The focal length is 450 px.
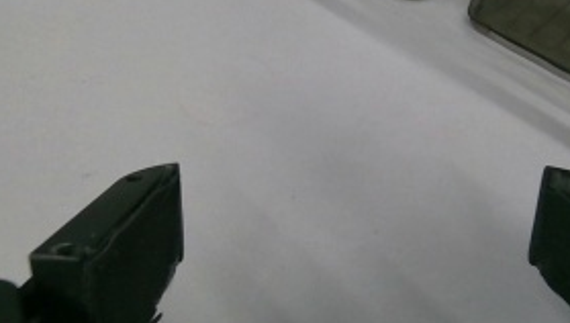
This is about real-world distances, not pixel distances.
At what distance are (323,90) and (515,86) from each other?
7.5cm

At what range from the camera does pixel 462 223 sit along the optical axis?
13.7cm

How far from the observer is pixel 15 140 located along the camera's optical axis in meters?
0.171

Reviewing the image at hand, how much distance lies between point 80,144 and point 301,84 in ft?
0.279

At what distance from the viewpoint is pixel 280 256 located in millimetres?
136

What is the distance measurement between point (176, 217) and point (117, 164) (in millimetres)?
80

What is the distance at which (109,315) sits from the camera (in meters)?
0.066

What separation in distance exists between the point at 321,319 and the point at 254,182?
1.98 inches

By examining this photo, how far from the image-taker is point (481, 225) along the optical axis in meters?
0.136

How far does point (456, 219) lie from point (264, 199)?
0.203ft

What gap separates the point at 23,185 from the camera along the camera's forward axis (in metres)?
0.159

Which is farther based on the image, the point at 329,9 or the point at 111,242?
the point at 329,9

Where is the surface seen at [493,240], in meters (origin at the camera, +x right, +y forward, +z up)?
(0.064, 0.133, -0.024)

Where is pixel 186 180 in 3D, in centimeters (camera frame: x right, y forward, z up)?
(-3.3, 15.4, -0.7)

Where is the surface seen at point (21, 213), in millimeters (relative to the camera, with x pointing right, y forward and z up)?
(-87, 152, -17)

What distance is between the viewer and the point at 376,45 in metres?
0.184

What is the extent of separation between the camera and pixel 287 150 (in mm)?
158

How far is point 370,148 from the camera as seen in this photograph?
0.510 feet

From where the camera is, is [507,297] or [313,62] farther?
[313,62]

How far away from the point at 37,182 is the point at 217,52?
84 mm

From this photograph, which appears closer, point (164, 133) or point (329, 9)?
point (164, 133)

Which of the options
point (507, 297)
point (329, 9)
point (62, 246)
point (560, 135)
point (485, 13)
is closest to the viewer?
point (62, 246)

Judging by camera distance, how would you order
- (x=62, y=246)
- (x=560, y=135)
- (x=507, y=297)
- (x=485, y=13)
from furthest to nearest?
1. (x=485, y=13)
2. (x=560, y=135)
3. (x=507, y=297)
4. (x=62, y=246)
